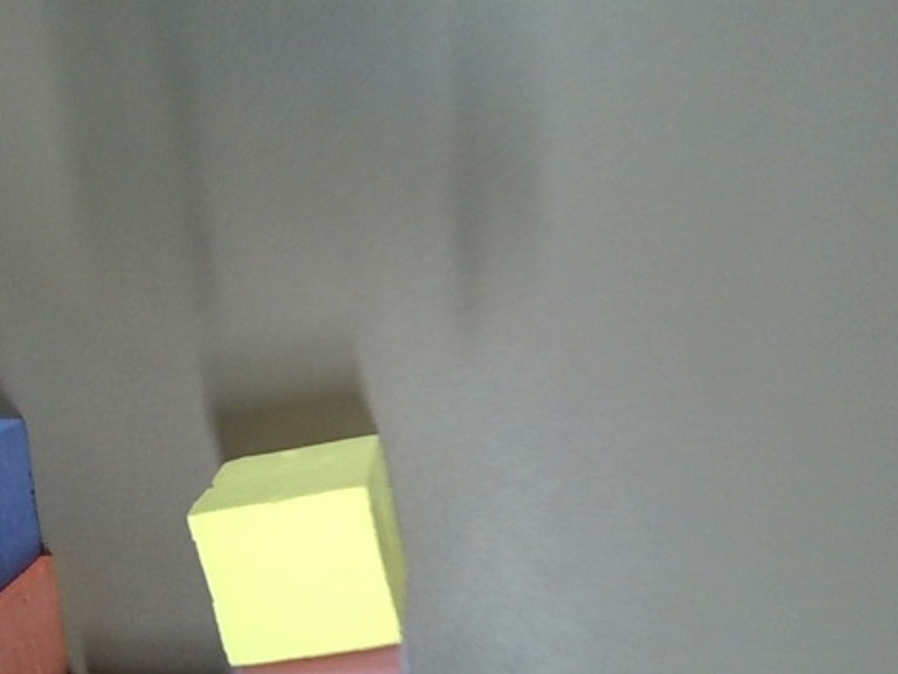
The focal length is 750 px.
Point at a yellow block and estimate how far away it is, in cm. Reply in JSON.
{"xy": [296, 539], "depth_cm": 23.7}
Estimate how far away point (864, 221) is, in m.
0.270
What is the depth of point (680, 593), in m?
0.315
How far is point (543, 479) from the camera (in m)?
0.300
